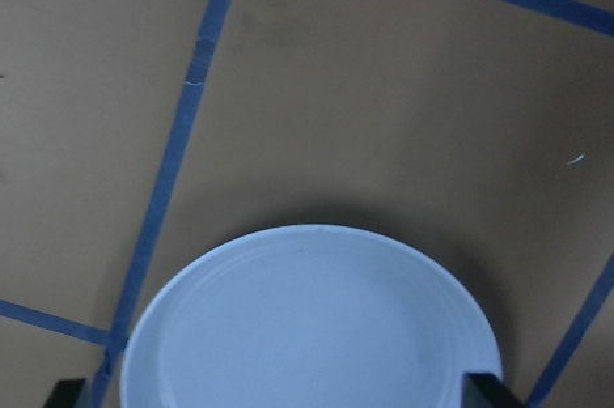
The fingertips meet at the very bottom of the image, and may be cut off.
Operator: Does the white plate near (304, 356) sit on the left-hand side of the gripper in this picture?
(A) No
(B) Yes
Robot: A
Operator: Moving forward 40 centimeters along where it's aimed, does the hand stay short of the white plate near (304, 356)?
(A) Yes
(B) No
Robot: B
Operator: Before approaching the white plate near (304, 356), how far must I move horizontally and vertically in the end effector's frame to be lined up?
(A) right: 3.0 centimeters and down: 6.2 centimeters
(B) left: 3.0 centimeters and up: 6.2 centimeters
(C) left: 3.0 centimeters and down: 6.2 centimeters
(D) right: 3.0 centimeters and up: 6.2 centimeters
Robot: A
